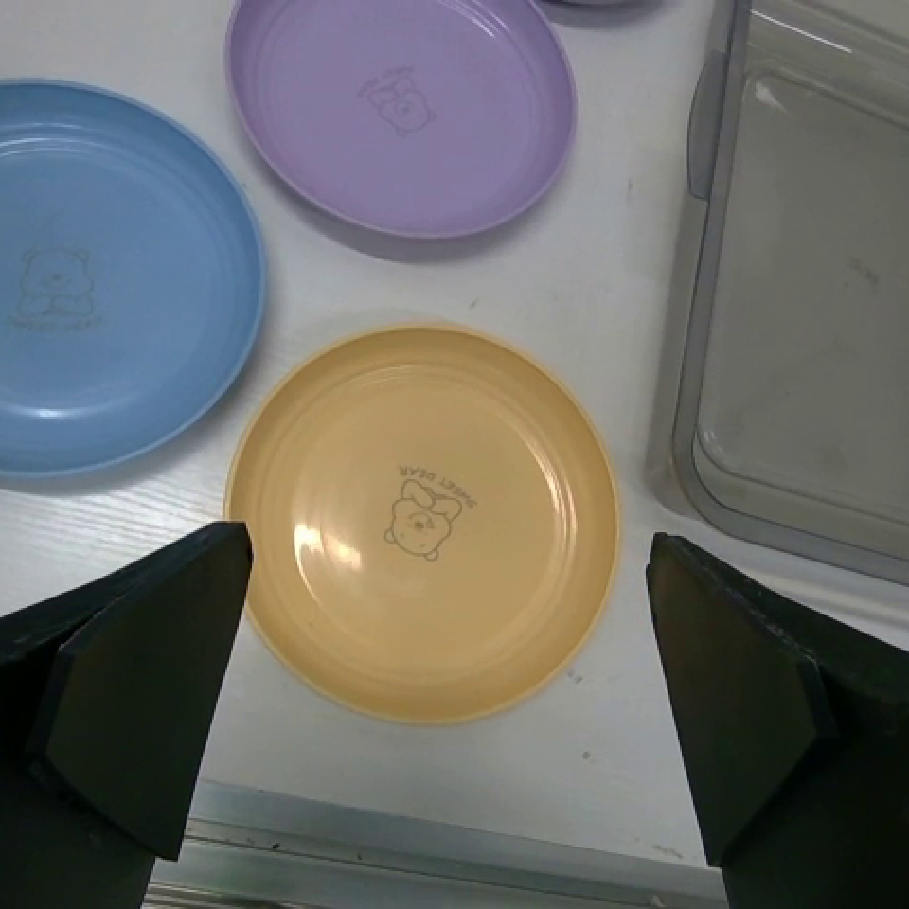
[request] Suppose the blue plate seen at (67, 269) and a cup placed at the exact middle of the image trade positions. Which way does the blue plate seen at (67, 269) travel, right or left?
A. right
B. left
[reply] A. right
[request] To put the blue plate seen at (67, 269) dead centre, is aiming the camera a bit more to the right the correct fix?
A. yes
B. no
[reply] B. no
